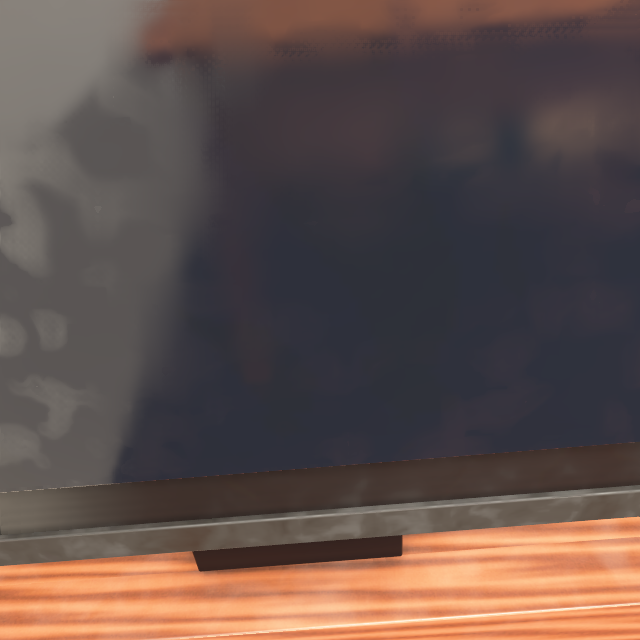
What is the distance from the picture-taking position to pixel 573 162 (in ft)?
0.820

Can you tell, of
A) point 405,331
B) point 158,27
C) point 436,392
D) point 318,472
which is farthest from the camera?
point 318,472

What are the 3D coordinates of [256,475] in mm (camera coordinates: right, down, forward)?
(-41, 101, 382)

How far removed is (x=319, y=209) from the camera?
25.8 centimetres

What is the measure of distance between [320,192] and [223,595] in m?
0.333

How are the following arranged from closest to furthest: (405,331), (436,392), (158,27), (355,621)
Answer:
(158,27) → (405,331) → (436,392) → (355,621)

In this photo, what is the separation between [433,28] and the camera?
0.218 meters

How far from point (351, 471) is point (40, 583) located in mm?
277

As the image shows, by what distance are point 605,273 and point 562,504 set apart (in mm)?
193

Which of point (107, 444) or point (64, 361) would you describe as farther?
point (107, 444)

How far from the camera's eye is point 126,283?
0.909 ft

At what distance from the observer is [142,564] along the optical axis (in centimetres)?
47.1

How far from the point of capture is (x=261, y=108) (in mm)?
232

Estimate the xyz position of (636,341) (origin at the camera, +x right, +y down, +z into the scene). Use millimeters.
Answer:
(165, 11, 308)

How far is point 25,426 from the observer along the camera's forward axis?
1.078 feet

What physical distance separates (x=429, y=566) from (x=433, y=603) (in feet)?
0.095

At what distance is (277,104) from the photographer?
0.760 feet

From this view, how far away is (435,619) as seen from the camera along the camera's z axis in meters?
0.419

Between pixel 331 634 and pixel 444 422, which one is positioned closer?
pixel 444 422

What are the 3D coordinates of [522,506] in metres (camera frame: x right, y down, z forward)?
(0.138, 0.127, 0.402)

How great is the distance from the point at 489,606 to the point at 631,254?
27.8 centimetres

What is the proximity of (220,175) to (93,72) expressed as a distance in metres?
0.060

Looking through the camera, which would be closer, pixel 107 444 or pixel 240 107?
pixel 240 107
